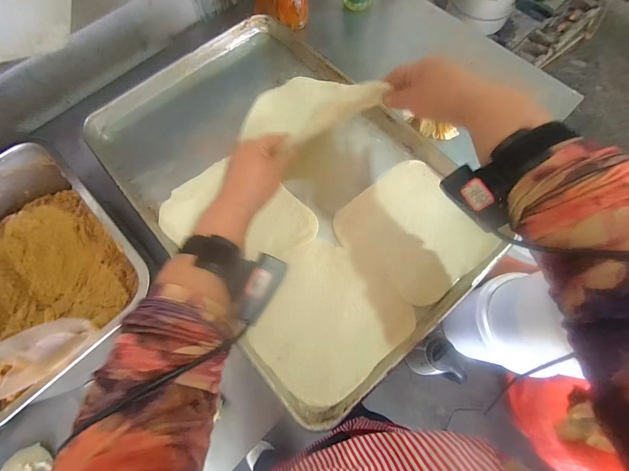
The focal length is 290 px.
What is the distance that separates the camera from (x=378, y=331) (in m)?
0.39

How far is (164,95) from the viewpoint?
1.781 feet

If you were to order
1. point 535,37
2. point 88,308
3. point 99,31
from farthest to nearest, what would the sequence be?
point 535,37, point 99,31, point 88,308

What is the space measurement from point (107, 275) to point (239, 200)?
296 mm

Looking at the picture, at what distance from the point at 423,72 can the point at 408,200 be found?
0.19 m

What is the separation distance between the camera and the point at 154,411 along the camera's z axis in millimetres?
206

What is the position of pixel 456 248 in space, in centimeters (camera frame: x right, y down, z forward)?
(20.7, 1.9, 43.0)

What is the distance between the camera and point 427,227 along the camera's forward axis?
1.426ft

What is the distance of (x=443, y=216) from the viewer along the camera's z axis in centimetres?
43.7

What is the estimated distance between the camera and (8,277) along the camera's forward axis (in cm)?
45.1

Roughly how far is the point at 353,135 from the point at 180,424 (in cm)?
44.5

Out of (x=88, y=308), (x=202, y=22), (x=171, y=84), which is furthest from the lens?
(x=202, y=22)

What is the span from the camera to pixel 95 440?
186 millimetres

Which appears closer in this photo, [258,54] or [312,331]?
[312,331]

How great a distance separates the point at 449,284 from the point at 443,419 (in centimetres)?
90.0

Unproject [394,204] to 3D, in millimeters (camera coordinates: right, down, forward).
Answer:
(124, -48, 455)

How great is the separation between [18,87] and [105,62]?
6.98 inches

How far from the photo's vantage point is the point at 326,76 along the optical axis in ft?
1.74

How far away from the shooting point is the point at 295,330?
0.40 m

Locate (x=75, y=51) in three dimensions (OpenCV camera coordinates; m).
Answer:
(-0.504, -0.388, 0.615)

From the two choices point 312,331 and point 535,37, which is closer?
point 312,331

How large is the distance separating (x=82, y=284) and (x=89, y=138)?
0.24 m

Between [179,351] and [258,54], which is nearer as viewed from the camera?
[179,351]
